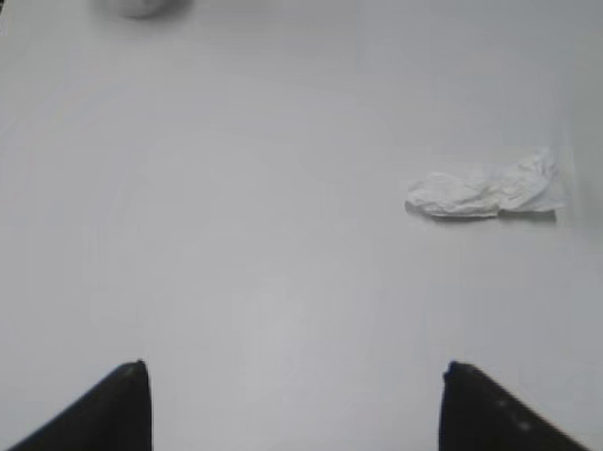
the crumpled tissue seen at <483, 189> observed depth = 37.9 cm.
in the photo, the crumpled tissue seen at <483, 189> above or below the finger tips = Above.
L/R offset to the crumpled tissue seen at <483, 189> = Right: 13.0 cm.
